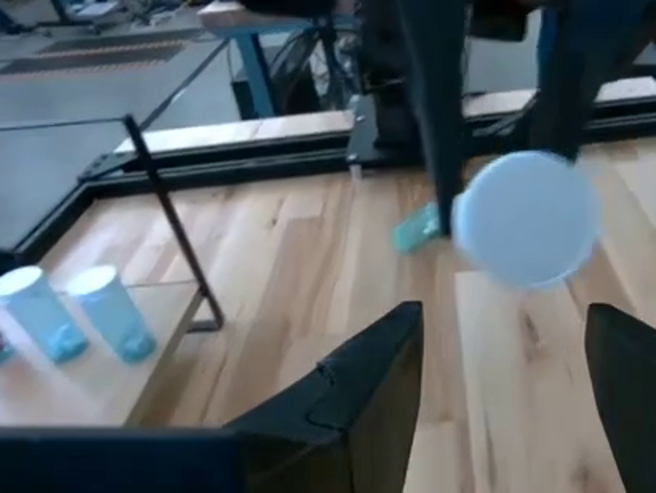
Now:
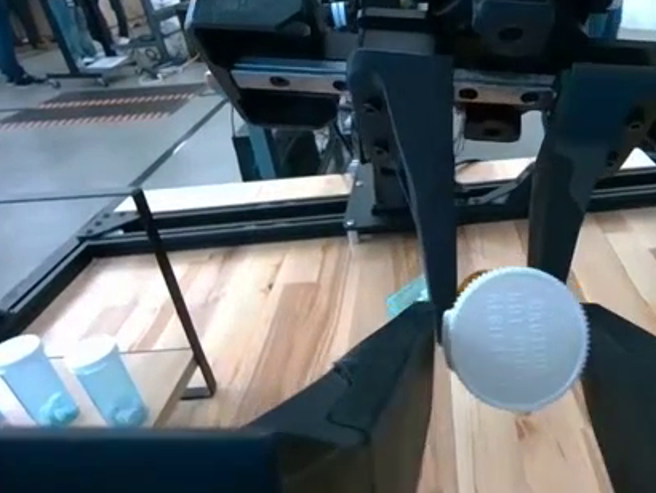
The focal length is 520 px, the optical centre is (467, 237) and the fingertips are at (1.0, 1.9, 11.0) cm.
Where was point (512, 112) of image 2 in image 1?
[521, 9]
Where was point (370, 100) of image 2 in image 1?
out of view
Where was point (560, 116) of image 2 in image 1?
[574, 10]
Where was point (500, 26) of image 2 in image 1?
out of view
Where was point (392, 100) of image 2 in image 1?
out of view
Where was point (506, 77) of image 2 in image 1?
out of view
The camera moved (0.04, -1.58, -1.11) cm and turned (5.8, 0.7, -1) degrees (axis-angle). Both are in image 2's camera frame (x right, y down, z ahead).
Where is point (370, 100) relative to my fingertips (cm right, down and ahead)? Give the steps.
Match in image 1: out of view, so can't triangulate
Depth ≈ 15.3 cm
Right of the camera = (x - centre x) × depth / focal length = (370 - 467) × 15.3 / 520 = -2.9 cm
Down from the camera = (y - centre y) × depth / focal length = (100 - 237) × 15.3 / 520 = -4.0 cm
Offset = (right, down, depth) - fingertips = (-2.9, -4.0, 15.3) - (1.0, 1.9, 11.0) = (-3.9, -5.9, 4.3) cm
Would the fingertips close on that exact spot? no
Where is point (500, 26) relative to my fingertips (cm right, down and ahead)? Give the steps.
Match in image 1: out of view, so can't triangulate
Depth ≈ 14.5 cm
Right of the camera = (x - centre x) × depth / focal length = (500 - 467) × 14.5 / 520 = 0.9 cm
Down from the camera = (y - centre y) × depth / focal length = (26 - 237) × 14.5 / 520 = -5.9 cm
Offset = (right, down, depth) - fingertips = (0.9, -5.9, 14.5) - (1.0, 1.9, 11.0) = (-0.1, -7.8, 3.5) cm
Would the fingertips close on that exact spot? no
